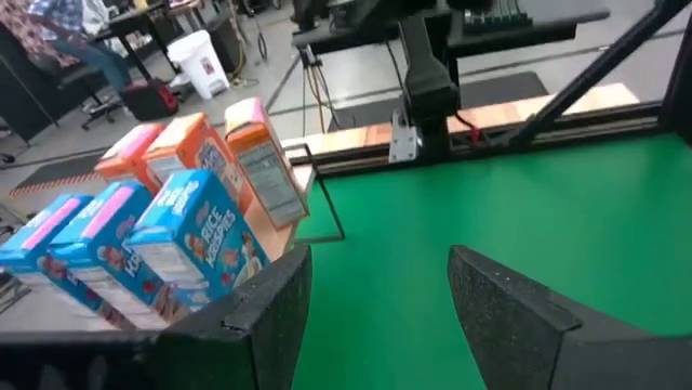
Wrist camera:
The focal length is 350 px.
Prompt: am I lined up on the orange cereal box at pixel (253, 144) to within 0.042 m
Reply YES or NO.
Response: NO.

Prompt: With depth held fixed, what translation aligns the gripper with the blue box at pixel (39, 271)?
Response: That's 0.252 m to the left and 0.090 m down.

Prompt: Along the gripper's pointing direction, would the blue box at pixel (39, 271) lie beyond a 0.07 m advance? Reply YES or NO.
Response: YES.

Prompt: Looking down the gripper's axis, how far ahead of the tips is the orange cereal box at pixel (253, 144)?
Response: Approximately 0.227 m.

